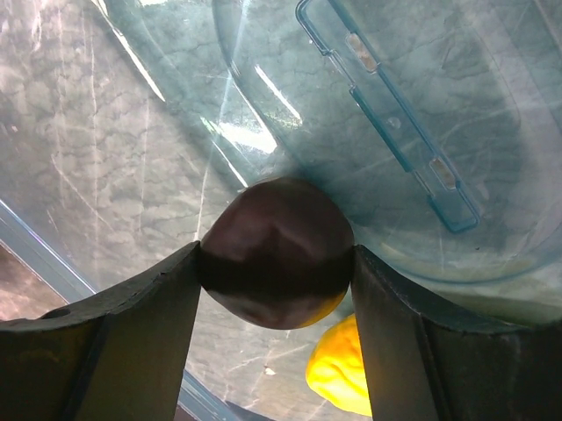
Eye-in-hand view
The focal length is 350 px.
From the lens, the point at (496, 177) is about 0.133 m away.
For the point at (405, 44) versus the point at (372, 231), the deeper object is the point at (372, 231).
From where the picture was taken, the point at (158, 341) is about 0.099 m away.
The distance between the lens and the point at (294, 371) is 0.251 m.
